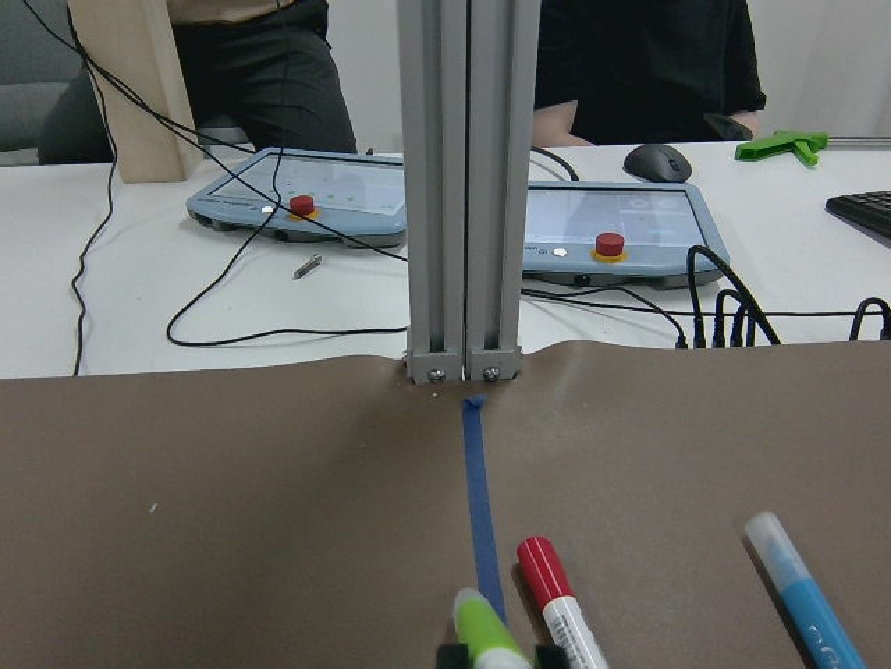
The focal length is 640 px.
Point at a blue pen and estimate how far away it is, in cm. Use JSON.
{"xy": [827, 641], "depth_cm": 24.7}
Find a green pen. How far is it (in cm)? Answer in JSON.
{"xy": [493, 648], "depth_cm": 17.6}
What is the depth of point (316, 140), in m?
1.156
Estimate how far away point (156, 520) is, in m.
0.312
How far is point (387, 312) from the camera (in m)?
0.660
